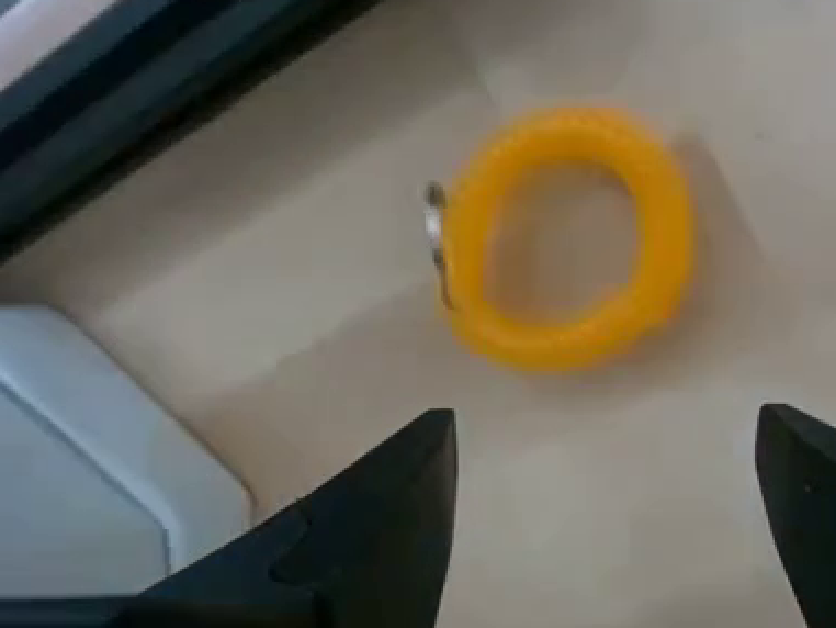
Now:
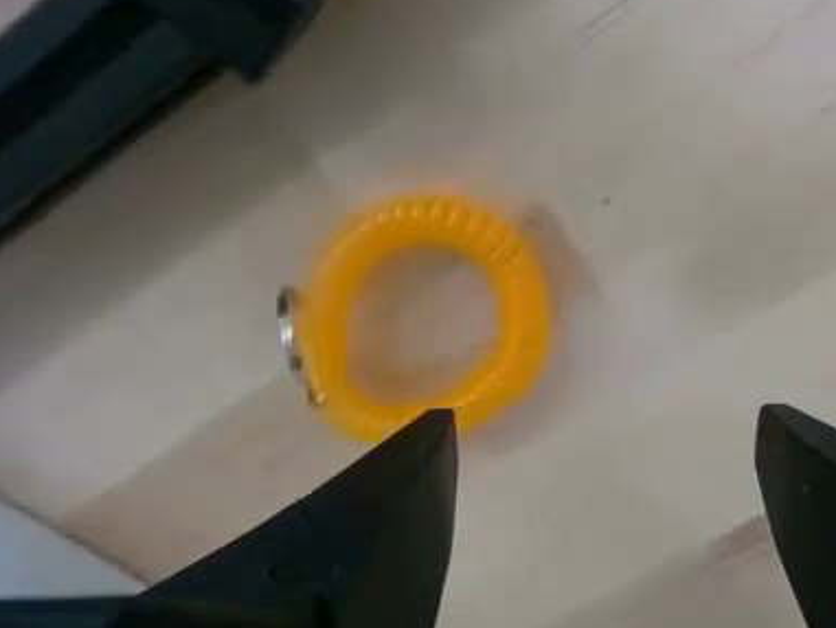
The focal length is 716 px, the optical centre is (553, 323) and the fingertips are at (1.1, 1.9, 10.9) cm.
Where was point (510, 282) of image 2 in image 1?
[654, 208]
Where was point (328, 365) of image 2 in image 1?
[465, 272]
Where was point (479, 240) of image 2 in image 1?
[630, 161]
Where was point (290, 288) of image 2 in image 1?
[439, 187]
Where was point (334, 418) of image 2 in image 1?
[464, 327]
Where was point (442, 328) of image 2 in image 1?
[581, 248]
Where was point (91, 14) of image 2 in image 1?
out of view
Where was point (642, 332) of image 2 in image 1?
[786, 278]
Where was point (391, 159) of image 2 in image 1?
[554, 74]
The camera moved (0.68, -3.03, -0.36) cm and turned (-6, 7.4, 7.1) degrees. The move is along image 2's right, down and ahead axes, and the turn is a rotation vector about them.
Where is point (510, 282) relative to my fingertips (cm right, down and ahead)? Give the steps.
In image 1: (654, 208)
Lens distortion: small
Without the rotation = (654, 208) rotated by (6, -7.4, -7.1) degrees = (542, 125)
Parallax in y = 125 − 282 = -157 px
Pixels from centre = 125 − 323 = -198 px
Depth = (focal length × move down − pixels from centre × move ahead) ÷ parallax = (716 × (-3.03) − (-198) × (-0.36)) ÷ (-157) = (-2169.48 − 71.28) ÷ (-157) = -2240.76 ÷ (-157) = 14.3 cm
Right of the camera = (x − centre x) × depth ÷ focal length = (510 − 553) × 14.3 ÷ 716 = -0.9 cm
Down from the camera = (y − centre y) × depth ÷ focal length = (282 − 323) × 14.3 ÷ 716 = -0.8 cm
Offset = (right, down, depth) − fingertips = (-0.9, -0.8, 14.3) − (1.1, 1.9, 10.9) = (-2.0, -2.7, 3.4) cm
Between the fingers? no
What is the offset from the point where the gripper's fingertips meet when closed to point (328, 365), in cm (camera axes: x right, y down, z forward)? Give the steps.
In image 1: (465, 272)
Lens distortion: small
Without the rotation = (465, 272) rotated by (6, -7.4, -7.1) degrees = (357, 211)
Parallax in y = 211 − 365 = -154 px
Pixels from centre = 211 − 323 = -112 px
Depth = (focal length × move down − pixels from centre × move ahead) ÷ parallax = (716 × (-3.03) − (-112) × (-0.36)) ÷ (-154) = (-2169.48 − 40.32) ÷ (-154) = -2209.8 ÷ (-154) = 14.3 cm
Right of the camera = (x − centre x) × depth ÷ focal length = (328 − 553) × 14.3 ÷ 716 = -4.5 cm
Down from the camera = (y − centre y) × depth ÷ focal length = (365 − 323) × 14.3 ÷ 716 = 0.8 cm
Offset = (right, down, depth) − fingertips = (-4.5, 0.8, 14.3) − (1.1, 1.9, 10.9) = (-5.6, -1.1, 3.4) cm
Between the fingers? no
